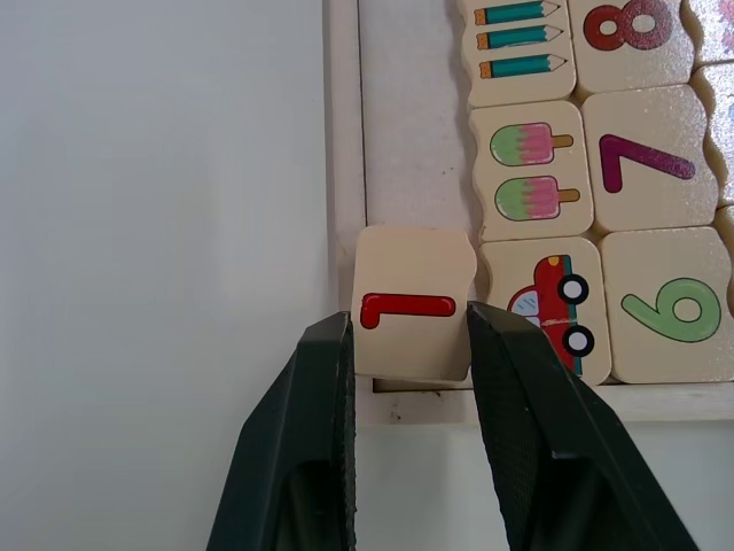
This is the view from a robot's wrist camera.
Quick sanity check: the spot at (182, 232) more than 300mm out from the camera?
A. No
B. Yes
A.
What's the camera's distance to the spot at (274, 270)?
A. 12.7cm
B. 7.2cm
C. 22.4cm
A.
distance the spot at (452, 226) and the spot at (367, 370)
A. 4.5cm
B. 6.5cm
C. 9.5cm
A.
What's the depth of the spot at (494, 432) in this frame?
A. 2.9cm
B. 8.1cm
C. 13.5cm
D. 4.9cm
B.
